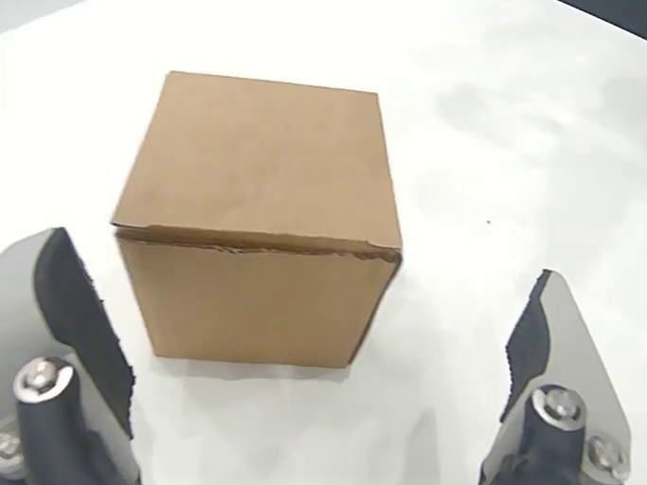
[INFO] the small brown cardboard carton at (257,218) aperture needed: 0.081 m
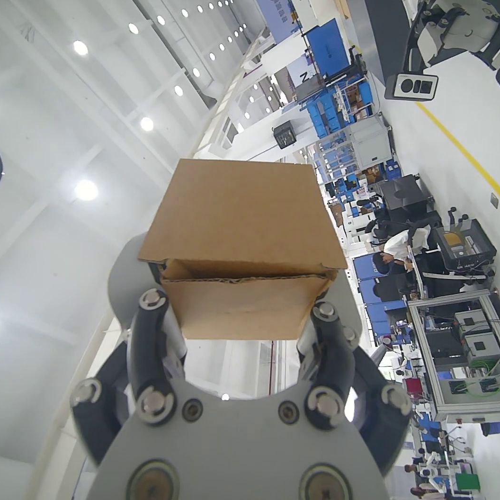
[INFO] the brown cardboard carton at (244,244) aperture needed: 0.086 m
